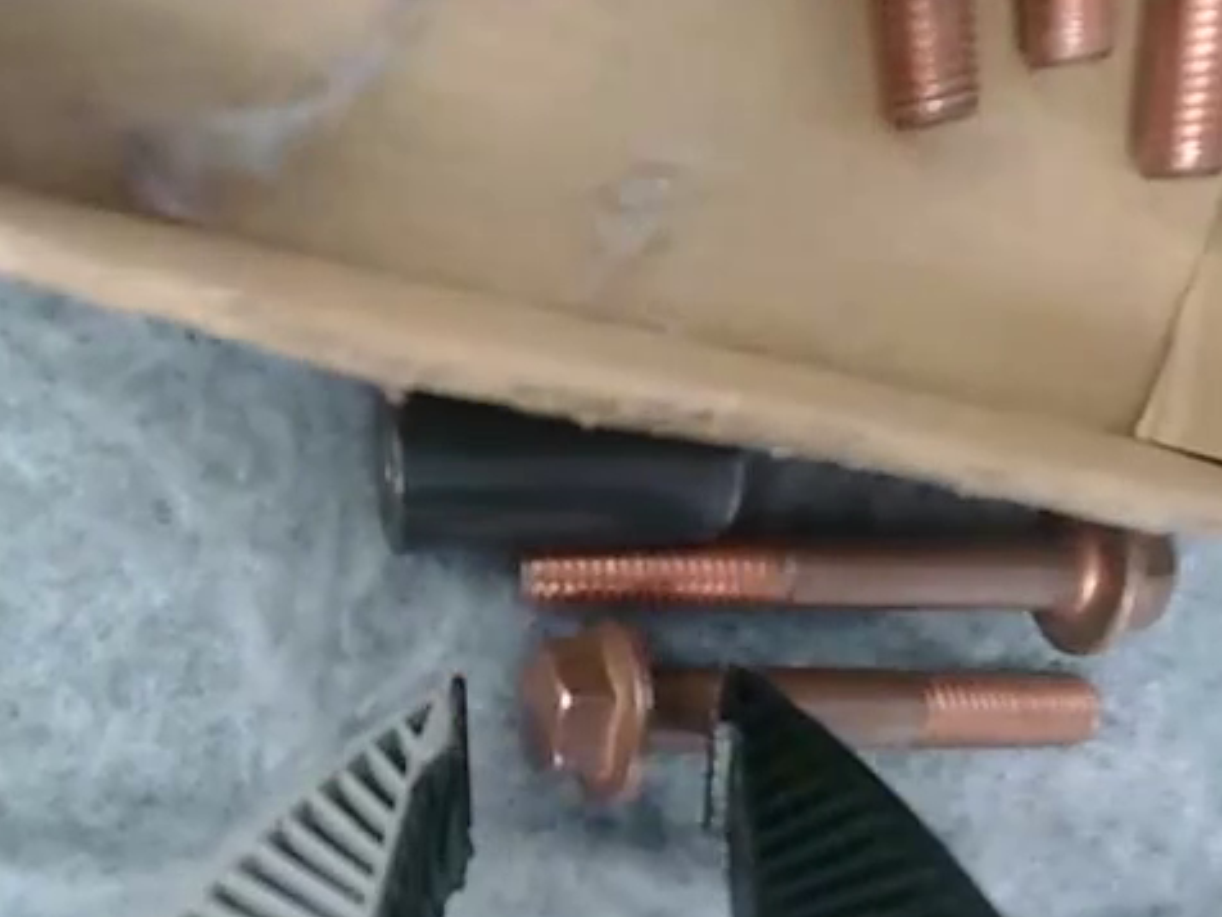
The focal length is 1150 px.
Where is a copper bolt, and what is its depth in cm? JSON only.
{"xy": [1094, 584], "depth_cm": 13.4}
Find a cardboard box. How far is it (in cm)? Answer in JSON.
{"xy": [594, 193], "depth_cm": 11.9}
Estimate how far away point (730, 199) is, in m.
0.123
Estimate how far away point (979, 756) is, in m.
0.152
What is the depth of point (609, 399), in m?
0.083
